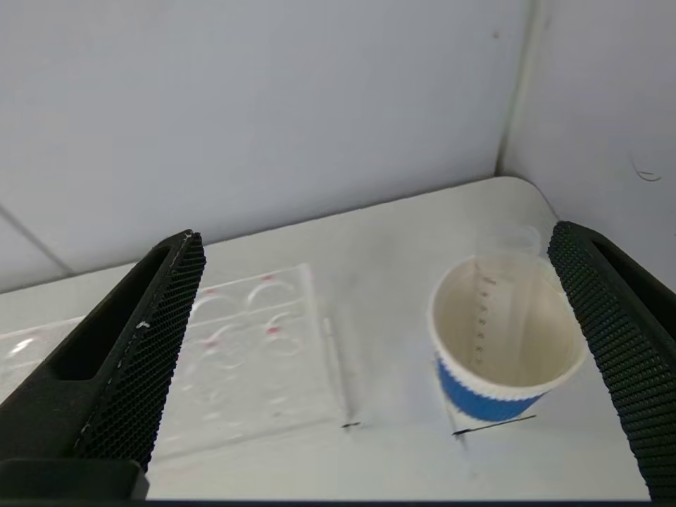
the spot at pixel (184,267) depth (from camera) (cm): 11.3
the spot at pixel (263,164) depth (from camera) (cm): 36.2
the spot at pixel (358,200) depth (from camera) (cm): 41.4
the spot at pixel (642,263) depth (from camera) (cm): 27.5
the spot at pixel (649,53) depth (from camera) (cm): 23.1
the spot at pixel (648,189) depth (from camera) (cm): 25.5
